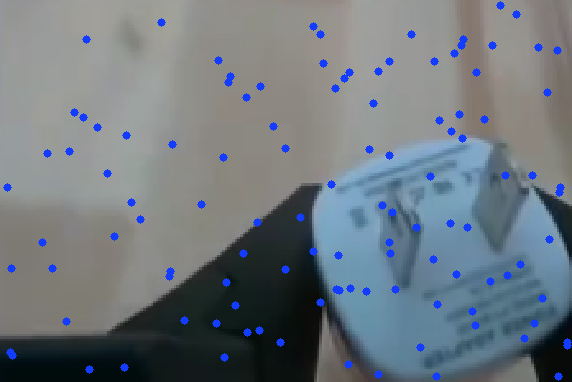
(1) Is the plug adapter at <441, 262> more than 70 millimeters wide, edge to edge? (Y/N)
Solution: N
